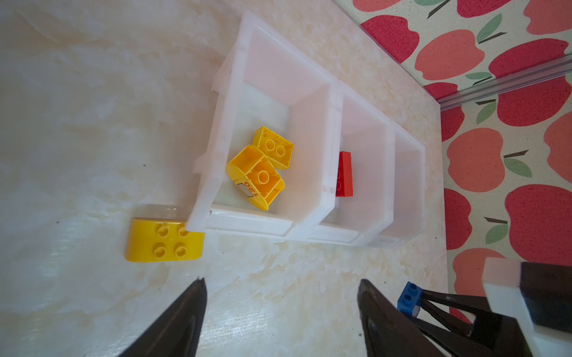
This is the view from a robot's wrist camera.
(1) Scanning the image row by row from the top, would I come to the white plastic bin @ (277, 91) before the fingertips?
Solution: Yes.
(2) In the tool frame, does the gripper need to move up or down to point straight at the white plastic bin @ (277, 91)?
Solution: In the gripper's own frame, the vertical direction toward the white plastic bin @ (277, 91) is up.
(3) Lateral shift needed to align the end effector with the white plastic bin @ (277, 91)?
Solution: My estimate is 0.003 m left.
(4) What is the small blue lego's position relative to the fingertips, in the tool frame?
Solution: Move the gripper 0.149 m right, 0.135 m down and 0.082 m forward.
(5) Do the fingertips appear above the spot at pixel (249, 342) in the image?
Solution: Yes.
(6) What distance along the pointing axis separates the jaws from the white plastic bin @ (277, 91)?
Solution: 0.214 m along the approach axis.
